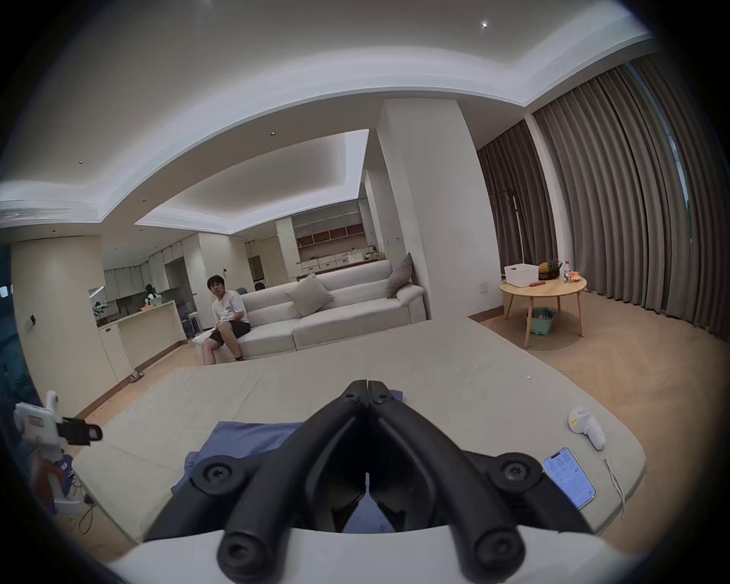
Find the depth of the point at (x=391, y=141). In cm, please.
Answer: It's 176.9 centimetres away.
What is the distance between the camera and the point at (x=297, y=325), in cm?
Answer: Roughly 214.0 centimetres.
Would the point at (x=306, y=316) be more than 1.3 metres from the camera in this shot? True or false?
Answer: true
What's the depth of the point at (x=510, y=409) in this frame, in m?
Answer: Estimated at 0.421 metres.
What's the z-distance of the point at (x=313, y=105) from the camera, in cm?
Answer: Depth: 145.5 centimetres.
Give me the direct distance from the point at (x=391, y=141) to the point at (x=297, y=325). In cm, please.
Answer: Around 208.2 centimetres, point to point.
